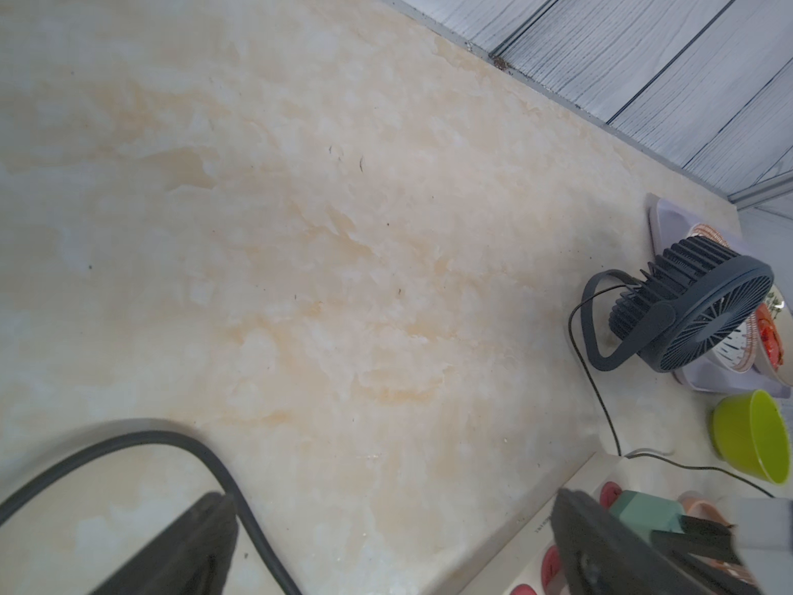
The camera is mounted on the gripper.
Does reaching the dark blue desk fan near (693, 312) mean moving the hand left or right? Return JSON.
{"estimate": "right"}

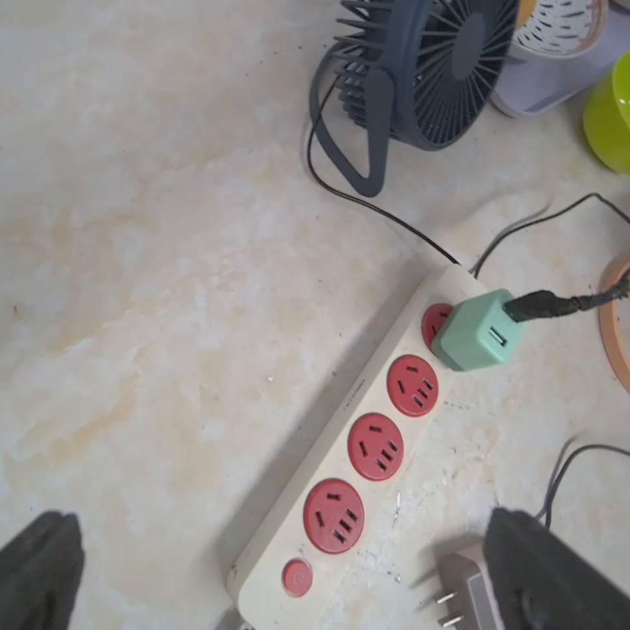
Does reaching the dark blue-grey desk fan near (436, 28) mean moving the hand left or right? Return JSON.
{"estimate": "right"}

